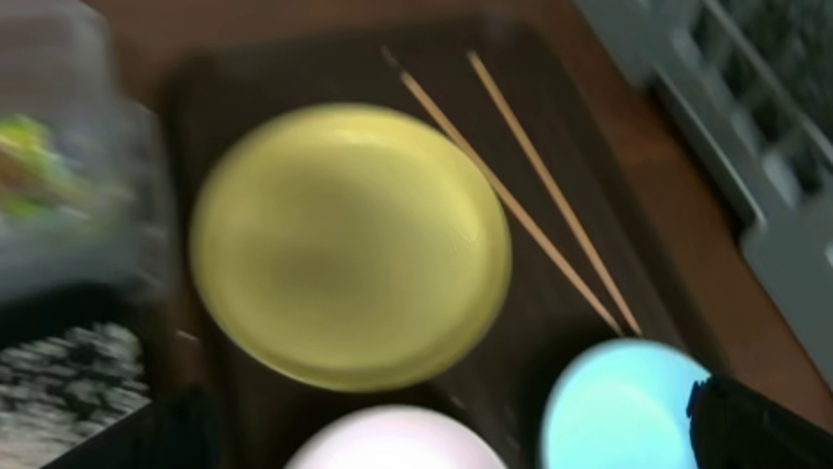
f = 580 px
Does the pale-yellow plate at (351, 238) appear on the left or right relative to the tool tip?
left
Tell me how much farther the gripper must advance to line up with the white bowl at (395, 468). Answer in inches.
about 5.3 in
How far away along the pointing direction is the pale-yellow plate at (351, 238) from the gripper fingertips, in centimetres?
about 24.6 cm
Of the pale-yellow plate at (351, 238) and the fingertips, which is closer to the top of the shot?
the pale-yellow plate at (351, 238)
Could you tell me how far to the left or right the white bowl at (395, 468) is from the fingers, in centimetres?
2.9 cm left
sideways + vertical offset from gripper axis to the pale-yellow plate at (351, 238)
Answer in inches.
2.5 in left, 4.1 in down
